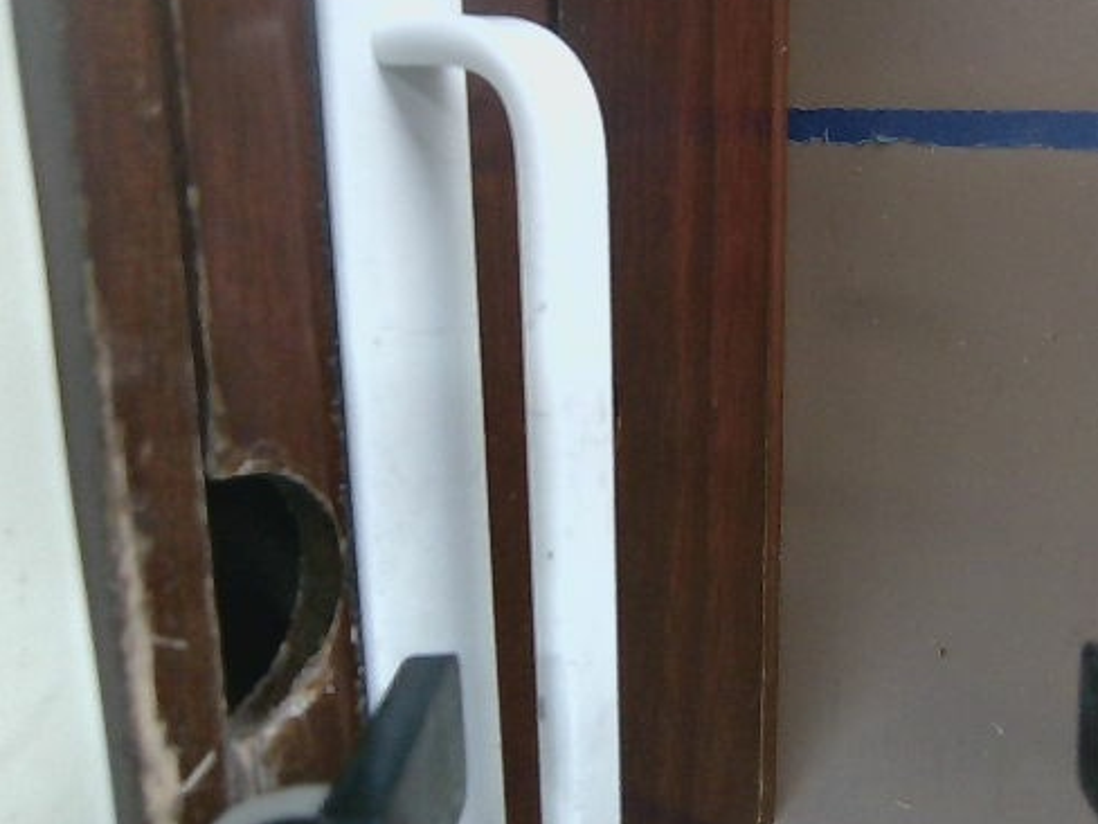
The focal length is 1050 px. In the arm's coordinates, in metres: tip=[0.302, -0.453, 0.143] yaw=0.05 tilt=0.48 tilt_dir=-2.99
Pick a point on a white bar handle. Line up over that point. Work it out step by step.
White bar handle: pixel (559, 426)
Going straight down, the gripper lands at: (977, 432)
Offset right in the picture ~ -0.022 m
Offset up in the picture ~ 0.041 m
Picture right, in the arm's axes = (cos(yaw), sin(yaw)) = (cos(0.05), sin(0.05)) = (0.999, 0.050)
Picture up, in the arm's axes = (-sin(yaw), cos(yaw)) = (-0.050, 0.999)
Move = offset right * picture right + offset up * picture up = -0.022 * (0.999, 0.050) + 0.041 * (-0.050, 0.999) = (-0.024, 0.040) m
Target = tip + move = (0.302, -0.453) + (-0.024, 0.040) = (0.278, -0.413) m
Length of the move = sqrt((-0.024)**2 + 0.040**2) = 0.047 m
Lined up to begin with (within 0.02 m)? 0.047 >= 0.02, so no
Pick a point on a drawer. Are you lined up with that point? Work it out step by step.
Drawer: pixel (658, 201)
Going straight down, the gripper lands at: (977, 432)
Offset right in the picture ~ -0.053 m
Offset up in the picture ~ 0.068 m
Picture right, in the arm's axes = (cos(yaw), sin(yaw)) = (cos(0.05), sin(0.05)) = (0.999, 0.050)
Picture up, in the arm's axes = (-sin(yaw), cos(yaw)) = (-0.050, 0.999)
Move = offset right * picture right + offset up * picture up = -0.053 * (0.999, 0.050) + 0.068 * (-0.050, 0.999) = (-0.056, 0.065) m
Target = tip + move = (0.302, -0.453) + (-0.056, 0.065) = (0.246, -0.388) m
Length of the move = sqrt((-0.056)**2 + 0.065**2) = 0.086 m
Lined up (within 0.02 m)? 0.086 >= 0.02, so no
